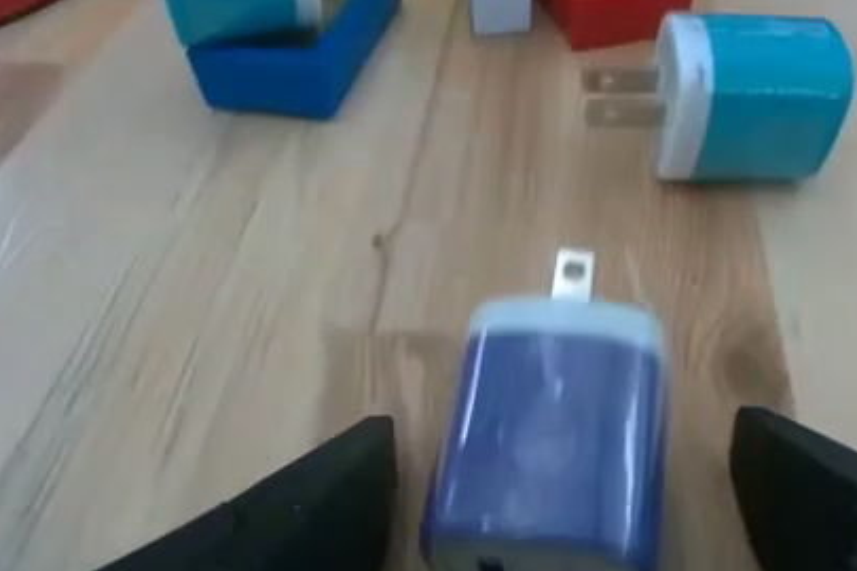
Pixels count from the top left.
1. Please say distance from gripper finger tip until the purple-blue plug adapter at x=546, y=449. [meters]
0.028
